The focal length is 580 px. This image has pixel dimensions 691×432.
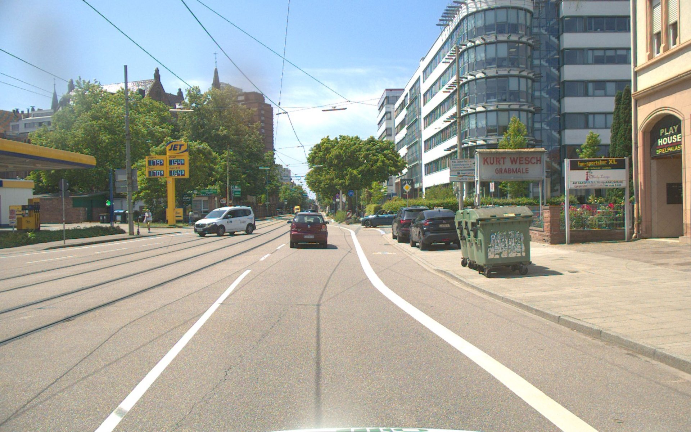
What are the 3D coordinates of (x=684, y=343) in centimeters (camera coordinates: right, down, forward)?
(369, 138, 642)

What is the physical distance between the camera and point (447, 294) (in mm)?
10942

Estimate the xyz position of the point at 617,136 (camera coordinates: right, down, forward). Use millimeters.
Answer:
(9930, -2684, 21676)

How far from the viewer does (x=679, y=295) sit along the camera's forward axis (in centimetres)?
928

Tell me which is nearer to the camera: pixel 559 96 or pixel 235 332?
pixel 235 332

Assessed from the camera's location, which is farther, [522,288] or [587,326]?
[522,288]

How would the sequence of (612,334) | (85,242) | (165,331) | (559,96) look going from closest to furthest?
(612,334) → (165,331) → (85,242) → (559,96)

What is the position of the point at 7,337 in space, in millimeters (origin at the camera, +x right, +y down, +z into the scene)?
(-4485, 1556, 7589)

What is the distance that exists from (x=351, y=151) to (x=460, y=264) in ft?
147

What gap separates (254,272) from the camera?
1471cm

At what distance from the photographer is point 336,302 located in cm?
1001

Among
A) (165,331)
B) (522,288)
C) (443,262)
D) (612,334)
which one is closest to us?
(612,334)

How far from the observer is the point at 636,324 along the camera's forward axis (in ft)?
24.5

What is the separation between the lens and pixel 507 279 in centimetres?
1224

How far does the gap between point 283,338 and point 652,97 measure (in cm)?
1741

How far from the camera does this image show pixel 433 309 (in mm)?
9218

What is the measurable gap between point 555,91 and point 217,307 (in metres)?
57.3

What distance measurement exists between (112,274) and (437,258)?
970cm

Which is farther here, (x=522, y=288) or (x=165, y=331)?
(x=522, y=288)

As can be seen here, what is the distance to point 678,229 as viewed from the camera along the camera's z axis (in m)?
20.3

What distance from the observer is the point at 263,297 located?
10.6 metres

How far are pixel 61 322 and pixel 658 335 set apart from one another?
810 cm

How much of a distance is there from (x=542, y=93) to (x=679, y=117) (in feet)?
143
